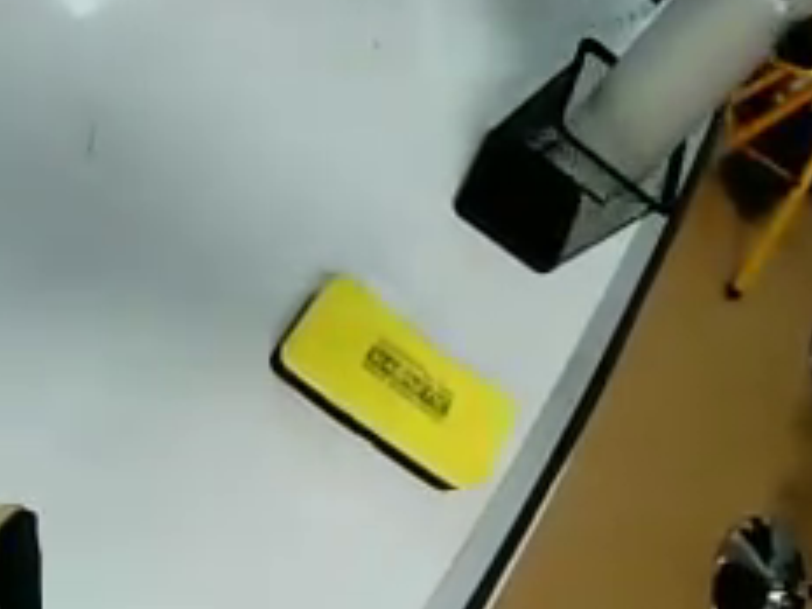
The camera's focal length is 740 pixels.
Find the depth of the probe located at column 715, row 36.
=> About 29.2 cm
What depth would a depth sensor at the camera report for the eraser located at column 393, row 379?
=> About 32.3 cm
What's your best estimate of how long the eraser located at column 393, row 379 is?
=> About 11.3 cm
